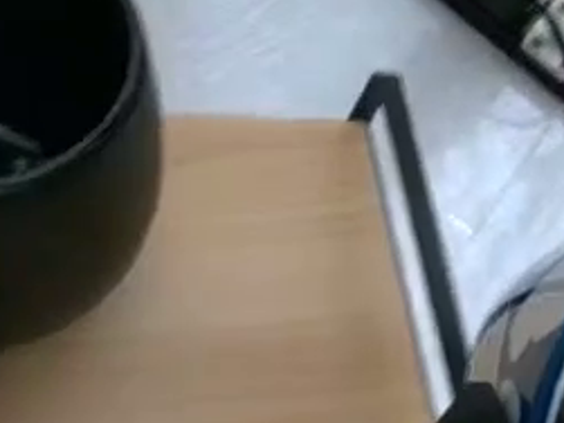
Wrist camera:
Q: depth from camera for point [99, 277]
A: The camera is 20.7 cm from point [99, 277].
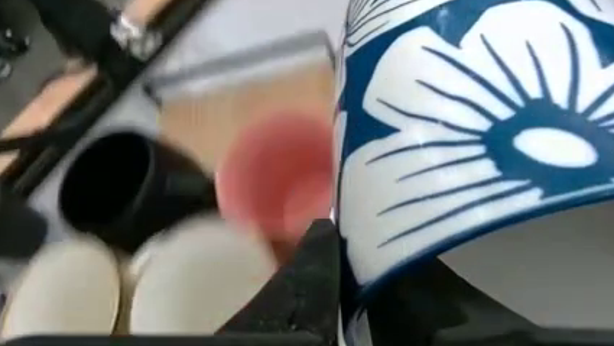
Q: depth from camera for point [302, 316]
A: The camera is 6.2 cm from point [302, 316].
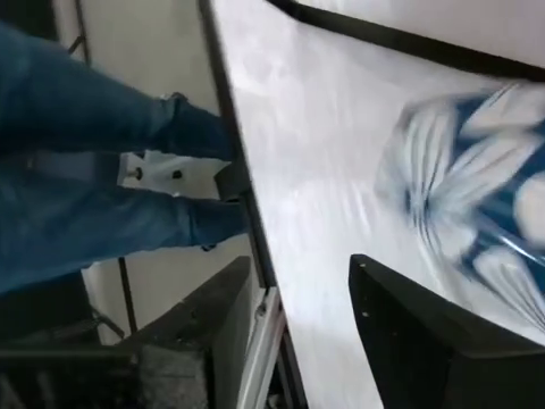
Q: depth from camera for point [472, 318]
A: The camera is 6.6 cm from point [472, 318].
